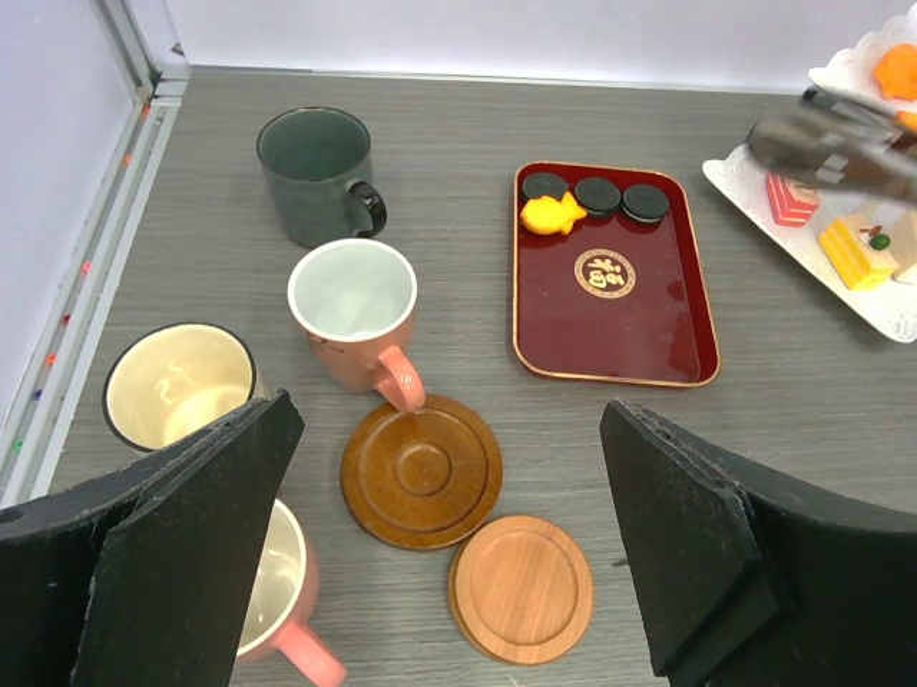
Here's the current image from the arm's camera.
If a vertical line is drawn on the image halfway between the cream mug located at (186, 372) and the pink mug located at (351, 289), is the pink mug located at (351, 289) to its right or left?
A) right
B) left
A
With the camera turned upside down around its lens axis, which side of the pink mug located at (351, 289) would the cream mug located at (186, 372) be on, left or right?
A) left
B) right
B
If air were blown at the dark green mug located at (313, 149) from the outside inward toward the photo's middle, which way would the dark green mug located at (313, 149) be pushed, right or left?
A) right
B) left
A
